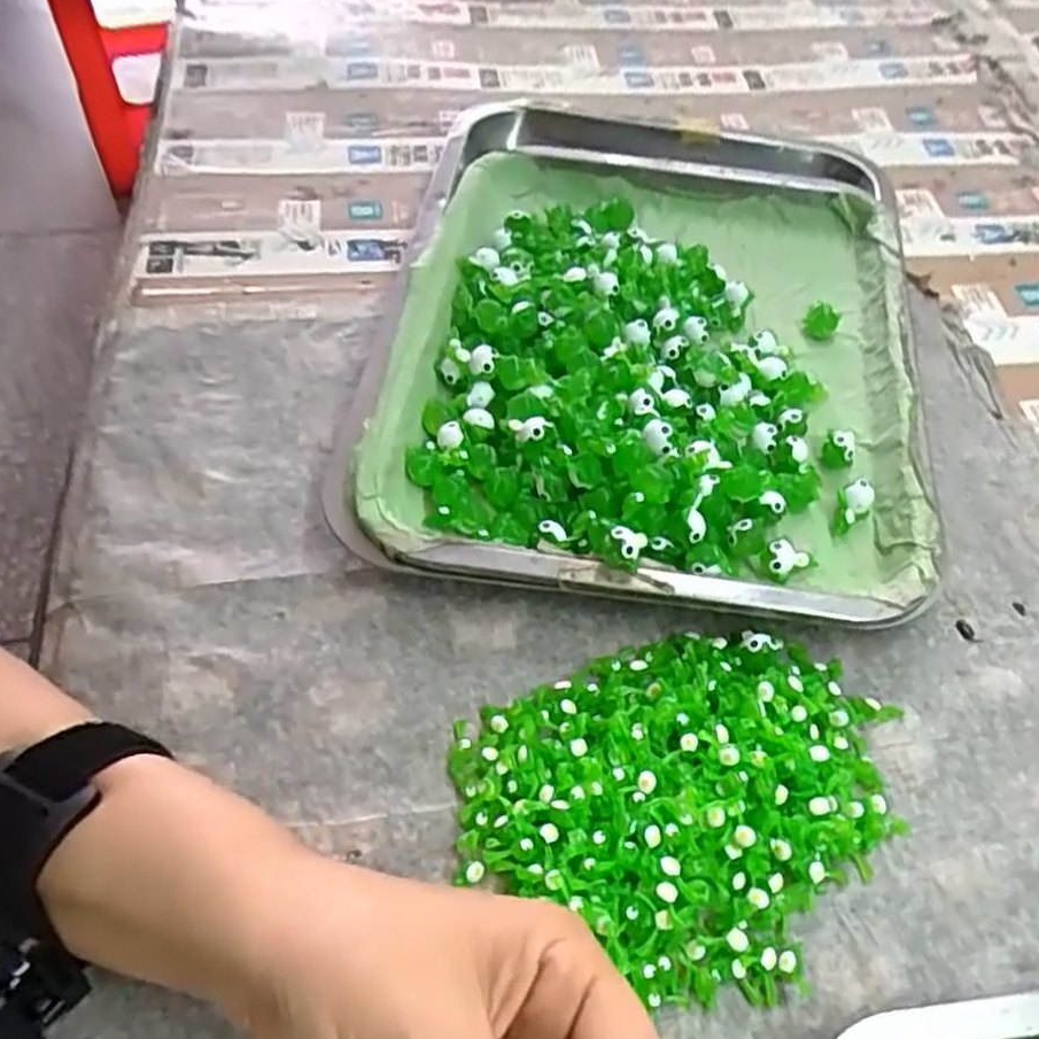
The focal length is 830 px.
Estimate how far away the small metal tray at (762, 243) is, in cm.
42.3
